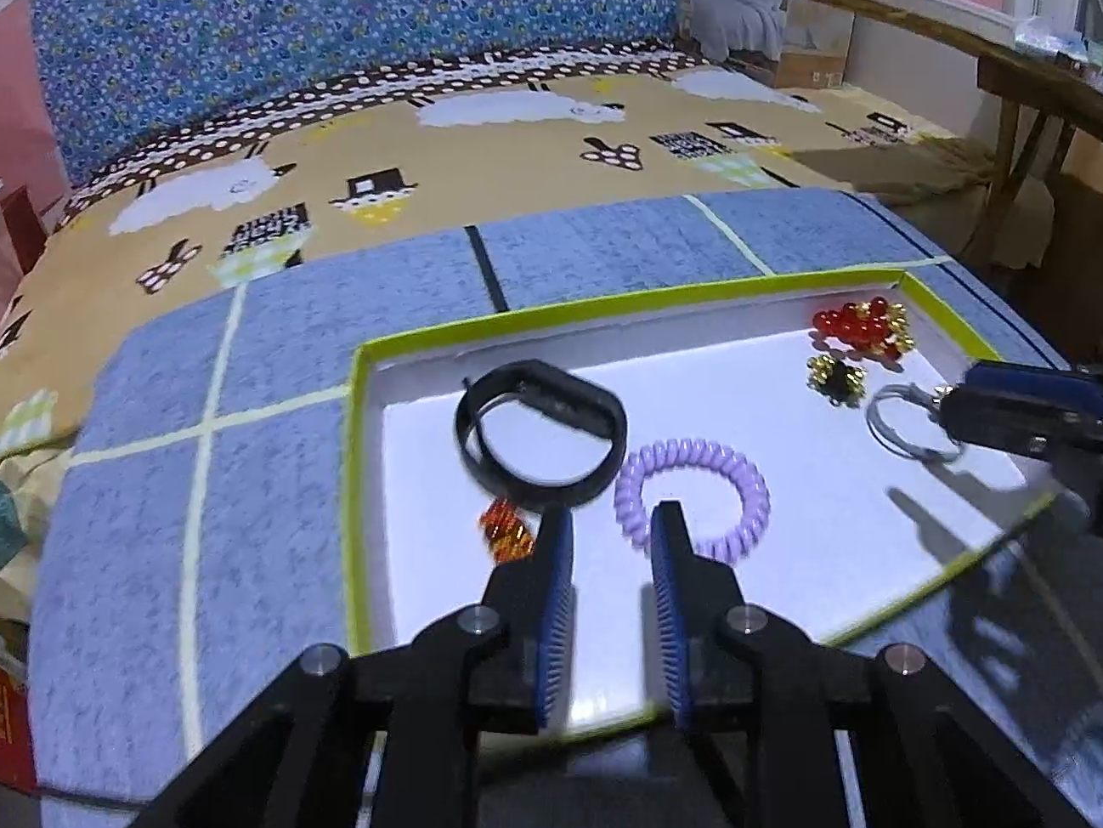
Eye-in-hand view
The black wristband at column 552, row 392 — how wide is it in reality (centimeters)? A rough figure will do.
6

